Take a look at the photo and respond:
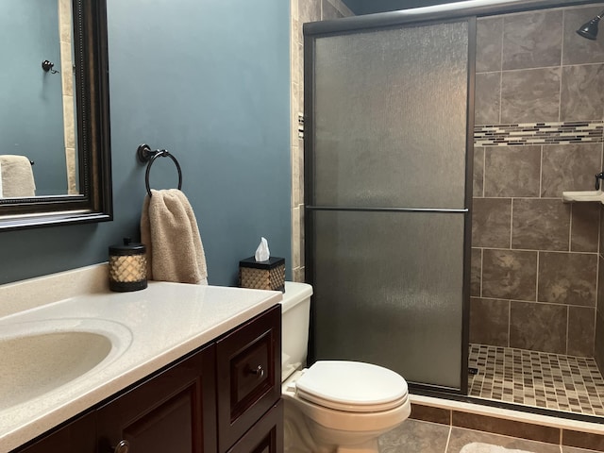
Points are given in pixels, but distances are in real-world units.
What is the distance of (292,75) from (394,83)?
510 mm

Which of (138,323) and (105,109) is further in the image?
(105,109)

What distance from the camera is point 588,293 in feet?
10.4

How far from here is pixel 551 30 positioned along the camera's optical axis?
311 cm

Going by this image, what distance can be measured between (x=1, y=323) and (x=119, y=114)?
2.10 feet

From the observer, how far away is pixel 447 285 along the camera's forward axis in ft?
8.19

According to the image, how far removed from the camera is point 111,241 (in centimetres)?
144

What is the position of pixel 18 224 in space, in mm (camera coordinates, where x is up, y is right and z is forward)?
(5, -629, 1134)

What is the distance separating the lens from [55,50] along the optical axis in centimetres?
126

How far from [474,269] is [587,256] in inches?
26.5

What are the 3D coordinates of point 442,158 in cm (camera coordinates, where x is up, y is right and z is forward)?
(33, 67, 244)

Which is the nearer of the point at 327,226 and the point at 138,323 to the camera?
the point at 138,323

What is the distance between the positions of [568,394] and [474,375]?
476 millimetres

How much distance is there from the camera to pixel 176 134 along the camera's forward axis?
1685 millimetres

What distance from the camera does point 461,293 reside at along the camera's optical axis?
2473 millimetres

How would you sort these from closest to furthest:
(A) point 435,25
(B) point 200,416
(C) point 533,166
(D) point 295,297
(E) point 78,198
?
(B) point 200,416 → (E) point 78,198 → (D) point 295,297 → (A) point 435,25 → (C) point 533,166

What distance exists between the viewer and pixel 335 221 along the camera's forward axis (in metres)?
2.71

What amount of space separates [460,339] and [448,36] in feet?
4.75

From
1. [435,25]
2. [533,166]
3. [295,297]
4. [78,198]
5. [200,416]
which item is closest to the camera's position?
[200,416]

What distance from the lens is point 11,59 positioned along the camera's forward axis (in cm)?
117

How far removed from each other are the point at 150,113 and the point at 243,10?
0.77 meters

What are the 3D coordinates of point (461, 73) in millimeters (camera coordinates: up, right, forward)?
(712, 738, 2373)

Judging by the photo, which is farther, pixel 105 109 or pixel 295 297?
pixel 295 297
